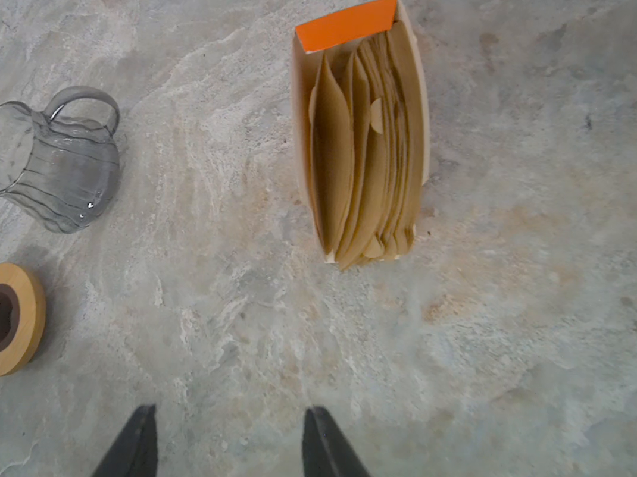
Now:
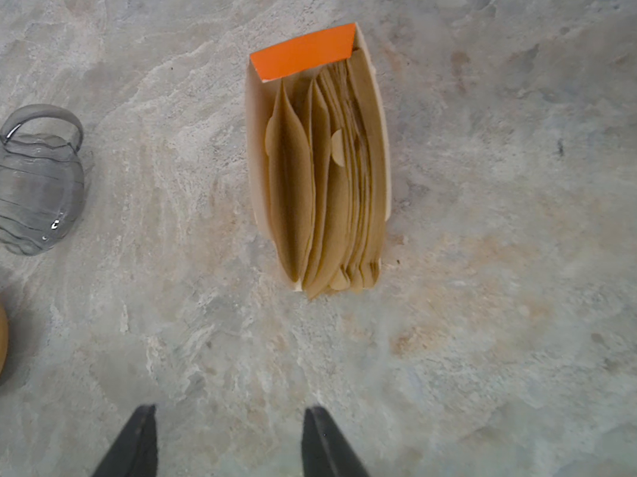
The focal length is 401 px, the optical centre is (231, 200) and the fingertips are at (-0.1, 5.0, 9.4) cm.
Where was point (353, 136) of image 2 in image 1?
[392, 104]
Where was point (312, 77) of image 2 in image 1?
[352, 49]
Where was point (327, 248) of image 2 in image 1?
[363, 216]
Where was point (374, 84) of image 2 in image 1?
[414, 53]
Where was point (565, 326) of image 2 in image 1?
[594, 291]
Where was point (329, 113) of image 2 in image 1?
[369, 83]
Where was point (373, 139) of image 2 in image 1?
[412, 106]
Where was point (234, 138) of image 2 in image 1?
[266, 120]
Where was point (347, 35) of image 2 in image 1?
[388, 8]
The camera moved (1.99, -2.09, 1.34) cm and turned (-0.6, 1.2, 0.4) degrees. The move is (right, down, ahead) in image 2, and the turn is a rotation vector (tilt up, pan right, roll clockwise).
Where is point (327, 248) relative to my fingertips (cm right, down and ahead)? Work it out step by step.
Same point in image 1: (363, 216)
Lens distortion: small
Corrected for the turn = (363, 216) rotated by (0.6, -1.2, -0.4) degrees = (354, 211)
Disparity in y = 211 - 248 = -37 px
Pixels from centre = 211 - 200 = 11 px
Depth = (focal length * move down - pixels from centre * move ahead) / disparity = (401 * (-2.09) - 11 * 1.34) / (-37) = (-838.09 - 14.74) / (-37) = -852.83 / (-37) = 23.0 cm
Right of the camera ~ 5.6 cm
Down from the camera ~ 2.6 cm
From the fingertips = (right, down, depth) - fingertips = (5.6, 2.6, 23.0) - (-0.1, 5.0, 9.4) = (5.7, -2.4, 13.6) cm
Is that point where the fingertips would close? no
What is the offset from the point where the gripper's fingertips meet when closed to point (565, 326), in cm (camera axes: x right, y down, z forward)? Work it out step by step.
Same point in image 1: (594, 291)
Lens distortion: small
Corrected for the turn = (594, 291) rotated by (0.6, -1.2, -0.4) degrees = (579, 283)
Disparity in y = 283 - 326 = -43 px
Pixels from centre = 283 - 200 = 83 px
Depth = (focal length * move down - pixels from centre * move ahead) / disparity = (401 * (-2.09) - 83 * 1.34) / (-43) = (-838.09 - 111.22) / (-43) = -949.31 / (-43) = 22.1 cm
Right of the camera ~ 18.6 cm
Down from the camera ~ 6.6 cm
From the fingertips = (right, down, depth) - fingertips = (18.6, 6.6, 22.1) - (-0.1, 5.0, 9.4) = (18.7, 1.6, 12.7) cm
Is that point where the fingertips would close? no
